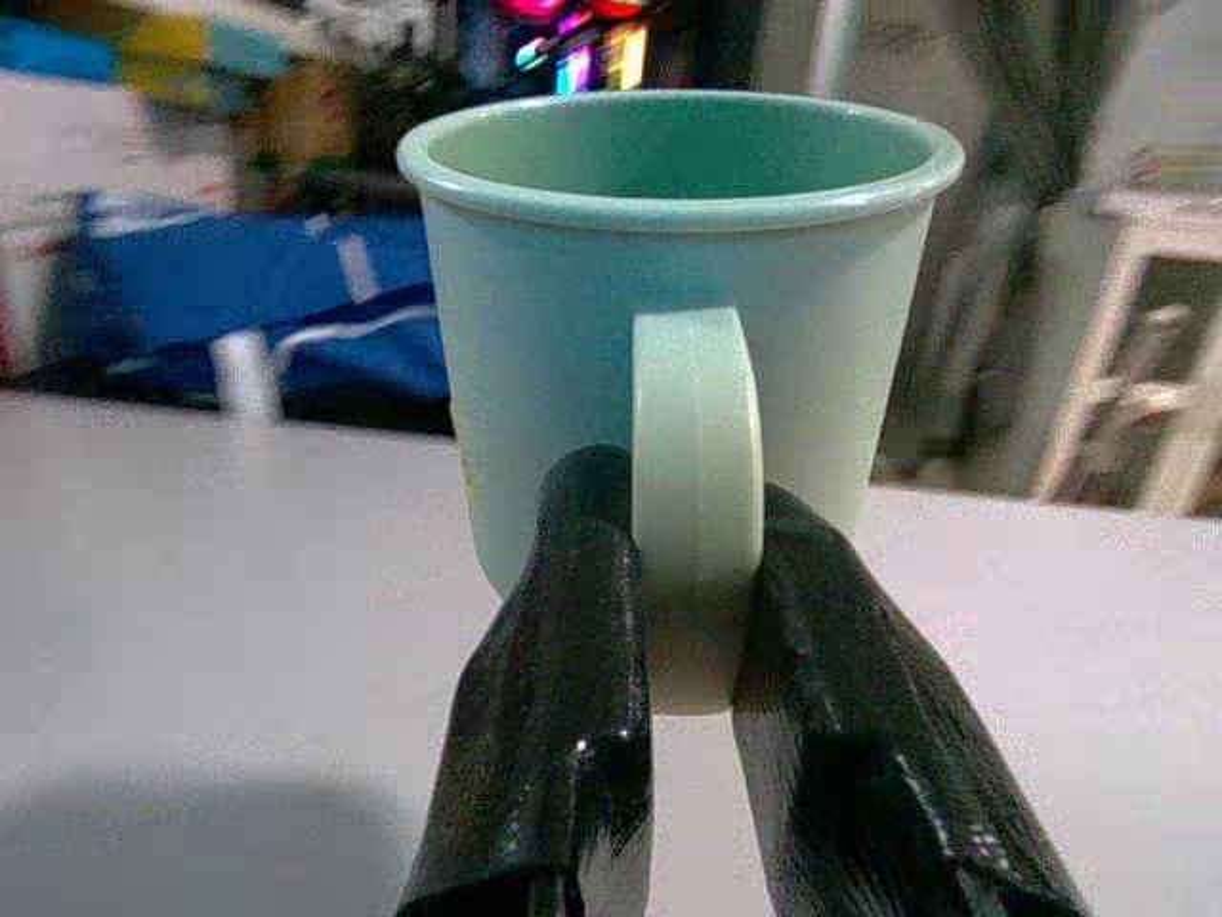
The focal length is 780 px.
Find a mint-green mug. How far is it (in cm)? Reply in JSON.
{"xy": [676, 272], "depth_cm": 9.5}
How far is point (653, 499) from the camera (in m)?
0.07
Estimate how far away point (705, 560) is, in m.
0.07
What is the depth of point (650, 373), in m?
0.08
